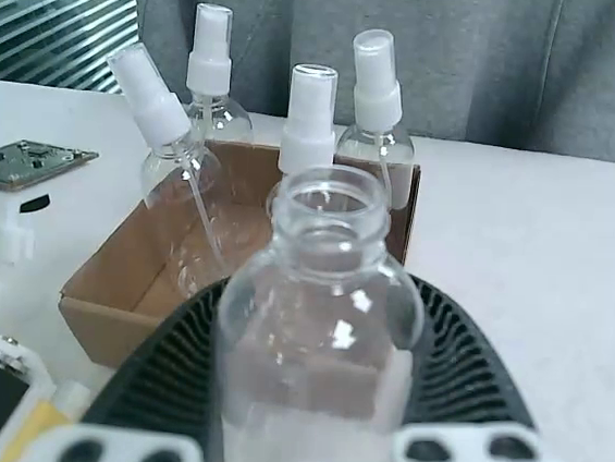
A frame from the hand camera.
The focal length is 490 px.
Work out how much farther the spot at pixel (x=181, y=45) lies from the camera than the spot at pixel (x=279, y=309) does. 39.5 centimetres
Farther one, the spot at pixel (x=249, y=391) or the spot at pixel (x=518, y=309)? The spot at pixel (x=518, y=309)
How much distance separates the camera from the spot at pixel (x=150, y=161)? 23.3 centimetres
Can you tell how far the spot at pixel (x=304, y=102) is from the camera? 18.4 centimetres
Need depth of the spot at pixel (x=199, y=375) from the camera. 9.9 centimetres
